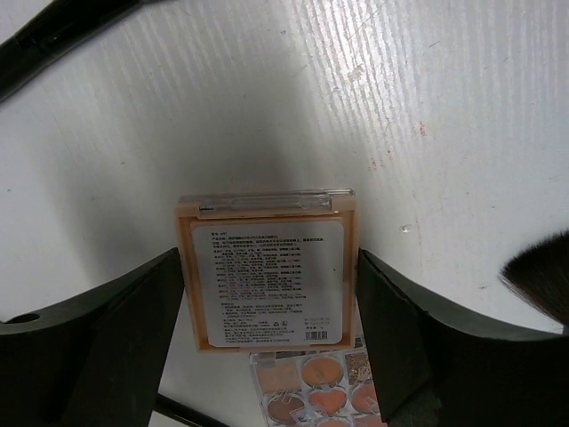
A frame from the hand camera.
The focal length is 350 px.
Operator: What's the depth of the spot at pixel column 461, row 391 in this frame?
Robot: 0.063 m.
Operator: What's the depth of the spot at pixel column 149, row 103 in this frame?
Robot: 0.128 m.
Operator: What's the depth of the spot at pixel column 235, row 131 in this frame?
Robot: 0.131 m.
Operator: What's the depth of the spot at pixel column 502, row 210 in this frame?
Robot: 0.141 m.
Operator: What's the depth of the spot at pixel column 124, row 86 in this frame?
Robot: 0.126 m.
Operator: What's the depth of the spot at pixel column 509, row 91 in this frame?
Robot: 0.124 m.
